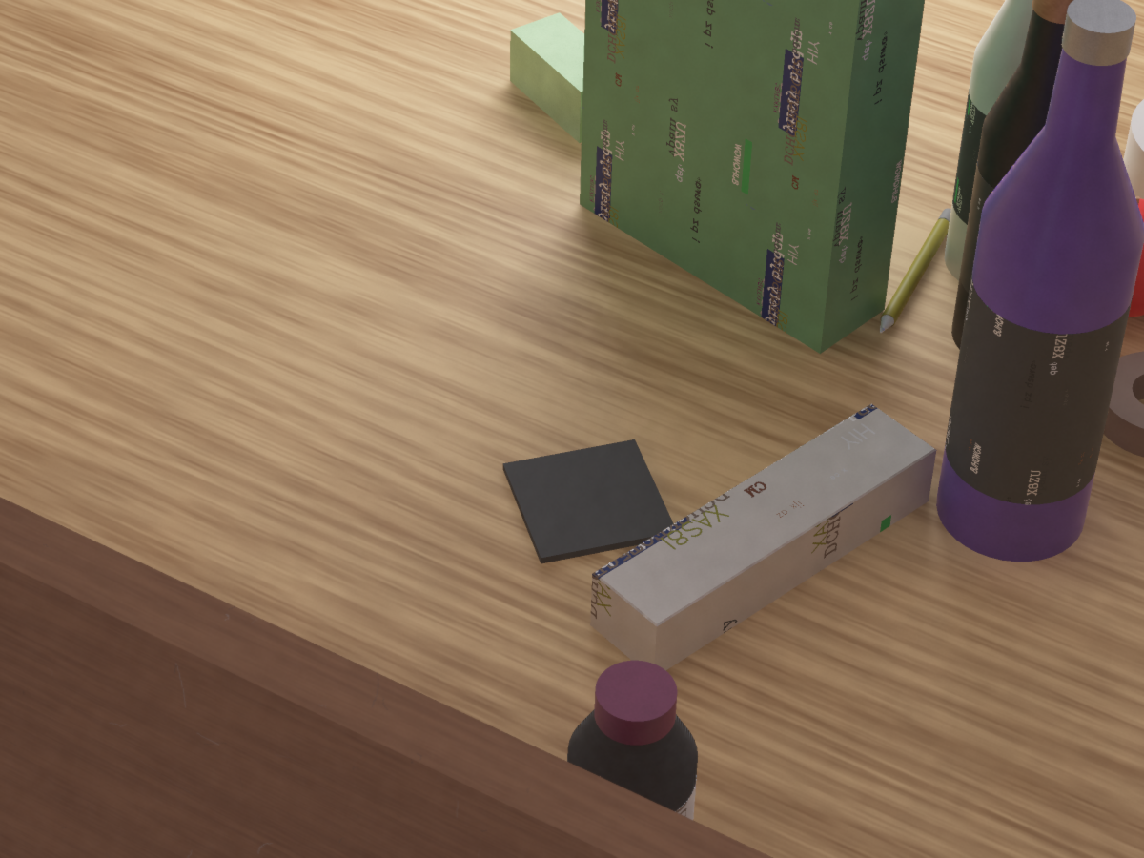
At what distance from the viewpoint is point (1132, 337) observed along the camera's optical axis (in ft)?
4.784

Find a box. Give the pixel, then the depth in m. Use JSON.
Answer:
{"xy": [761, 539], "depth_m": 1.281}

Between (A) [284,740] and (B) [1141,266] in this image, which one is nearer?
(A) [284,740]

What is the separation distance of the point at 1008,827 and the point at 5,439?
21.84 inches

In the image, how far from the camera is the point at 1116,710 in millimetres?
1253

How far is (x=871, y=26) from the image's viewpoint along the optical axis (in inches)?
51.53

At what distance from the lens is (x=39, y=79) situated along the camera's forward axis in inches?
63.76

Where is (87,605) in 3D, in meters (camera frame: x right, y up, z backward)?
(-0.130, -0.048, -0.708)

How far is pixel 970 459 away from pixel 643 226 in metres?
0.287

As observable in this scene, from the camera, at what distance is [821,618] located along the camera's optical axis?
1.294 metres

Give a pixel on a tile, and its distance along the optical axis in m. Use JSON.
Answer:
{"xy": [587, 500], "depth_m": 1.346}

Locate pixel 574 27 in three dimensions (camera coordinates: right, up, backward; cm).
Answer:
(0.1, 24.5, -160.8)

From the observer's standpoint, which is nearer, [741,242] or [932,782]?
[932,782]

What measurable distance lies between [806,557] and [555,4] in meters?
0.534

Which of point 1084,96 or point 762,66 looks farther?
point 762,66

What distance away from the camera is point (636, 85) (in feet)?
4.742

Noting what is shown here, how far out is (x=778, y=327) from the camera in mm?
1457

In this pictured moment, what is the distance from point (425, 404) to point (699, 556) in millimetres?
207

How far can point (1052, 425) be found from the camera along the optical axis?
1.264 meters
